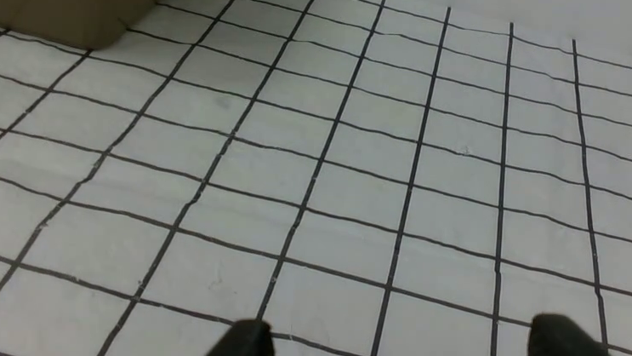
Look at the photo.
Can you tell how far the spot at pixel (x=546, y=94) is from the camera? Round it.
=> Approx. 49 cm.
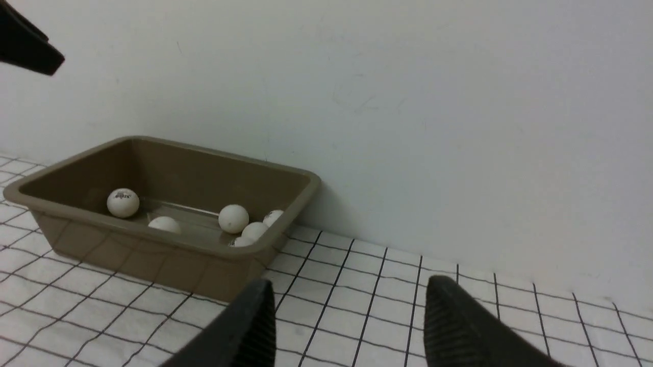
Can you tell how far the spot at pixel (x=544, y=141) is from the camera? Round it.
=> Approx. 53 cm.
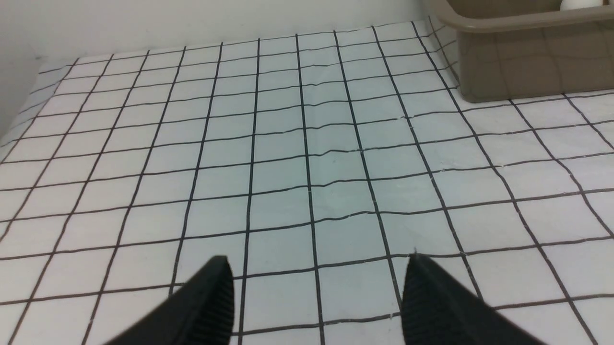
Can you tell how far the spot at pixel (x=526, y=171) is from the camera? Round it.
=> Approx. 32 cm.
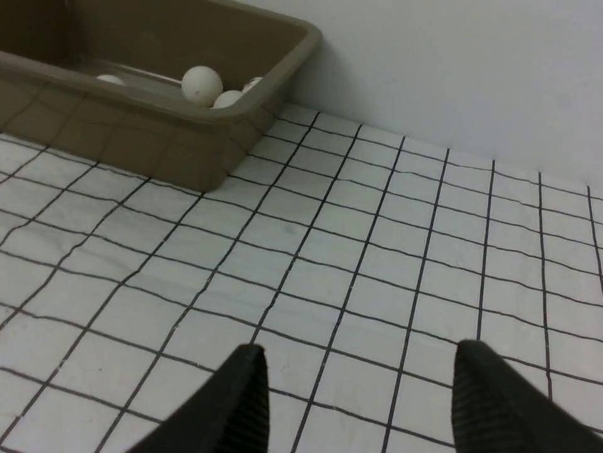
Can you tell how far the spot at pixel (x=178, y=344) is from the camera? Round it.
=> Approx. 36 cm.
